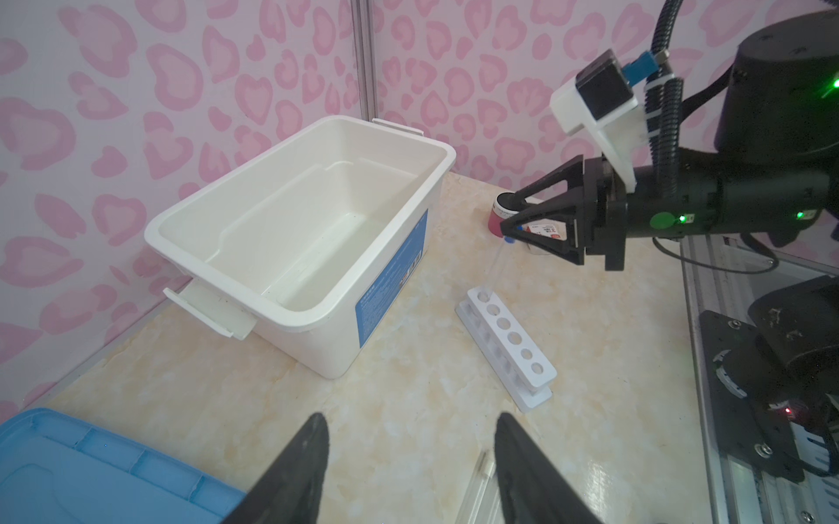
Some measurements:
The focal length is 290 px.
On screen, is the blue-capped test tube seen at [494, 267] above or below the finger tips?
above
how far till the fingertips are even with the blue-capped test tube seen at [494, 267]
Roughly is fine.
38 centimeters
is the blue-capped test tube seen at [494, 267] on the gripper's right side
yep
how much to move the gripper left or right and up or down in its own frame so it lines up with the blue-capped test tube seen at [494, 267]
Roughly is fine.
right 15 centimeters and down 15 centimeters
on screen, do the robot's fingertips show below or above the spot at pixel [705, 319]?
below
